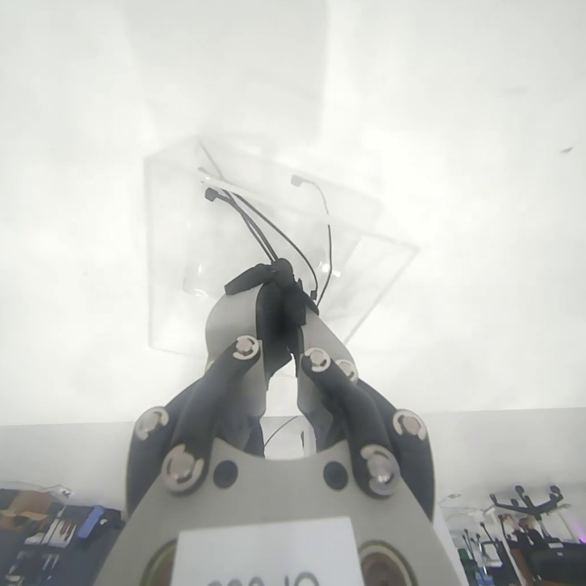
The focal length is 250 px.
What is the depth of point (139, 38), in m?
0.088
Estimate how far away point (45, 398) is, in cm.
25.2
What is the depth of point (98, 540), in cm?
307.0
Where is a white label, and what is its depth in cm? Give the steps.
Location: (303, 559)
Endpoints: (175, 557), (357, 557)
Size in pixels = 357 - 175 = 182 px
Actual size ~ 3.3 cm
Distance = focal length * actual size / size in pixels = 250 * 3.3 / 182 = 4.5 cm
